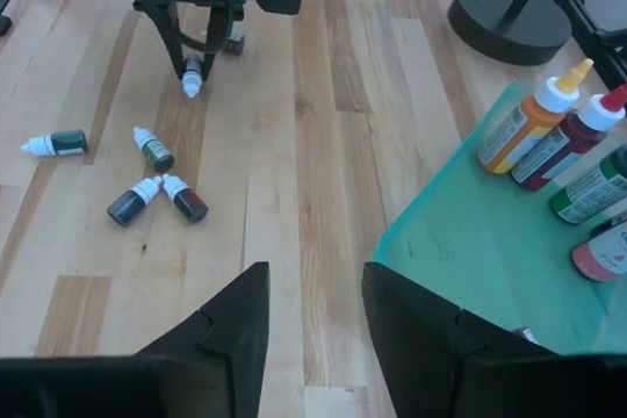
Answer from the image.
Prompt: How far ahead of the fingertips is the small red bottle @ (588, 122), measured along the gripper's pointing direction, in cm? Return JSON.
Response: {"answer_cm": 20.7}

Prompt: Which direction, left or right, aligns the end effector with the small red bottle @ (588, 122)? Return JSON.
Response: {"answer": "right"}

